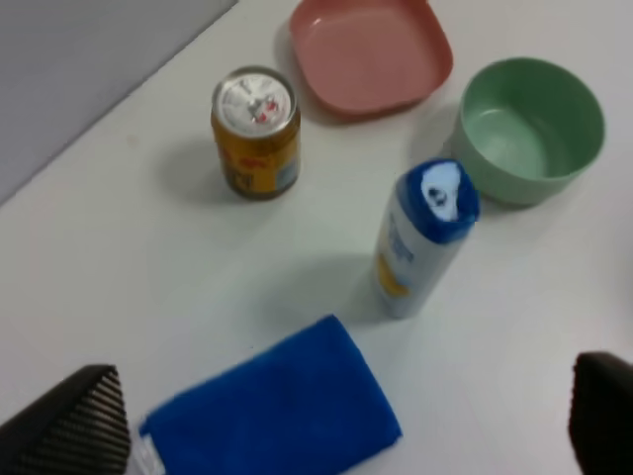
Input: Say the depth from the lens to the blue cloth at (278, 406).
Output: About 38.5 centimeters.
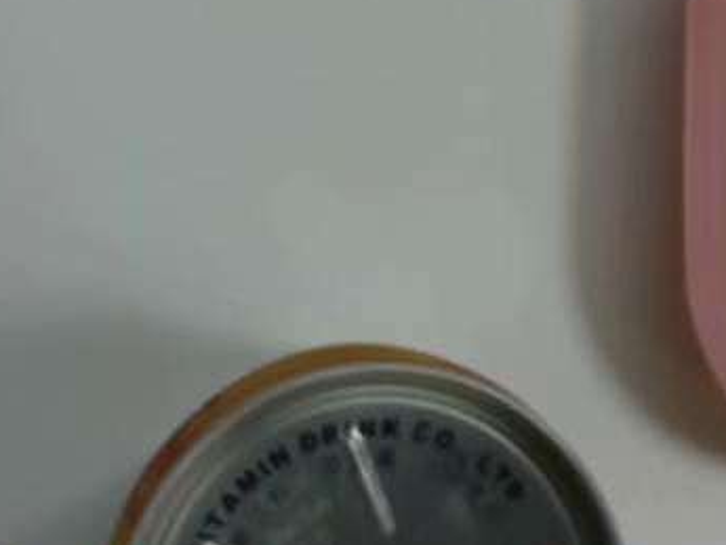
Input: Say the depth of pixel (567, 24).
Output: About 24.5 centimeters.
